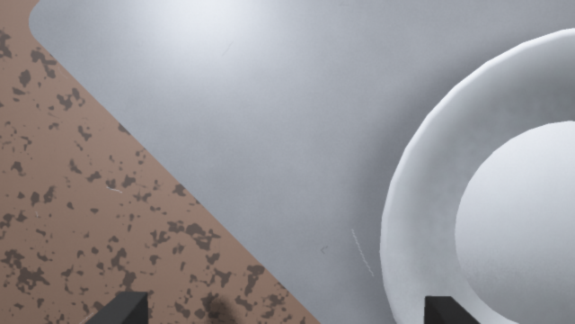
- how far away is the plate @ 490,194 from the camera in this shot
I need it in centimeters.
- About 18.4 centimeters
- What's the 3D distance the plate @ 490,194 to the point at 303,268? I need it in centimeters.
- About 9.4 centimeters
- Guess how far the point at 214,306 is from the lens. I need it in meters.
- About 0.201 meters
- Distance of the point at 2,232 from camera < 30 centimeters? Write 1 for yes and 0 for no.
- 1
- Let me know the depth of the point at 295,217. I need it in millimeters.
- About 192 millimeters
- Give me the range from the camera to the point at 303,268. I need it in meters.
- About 0.196 meters
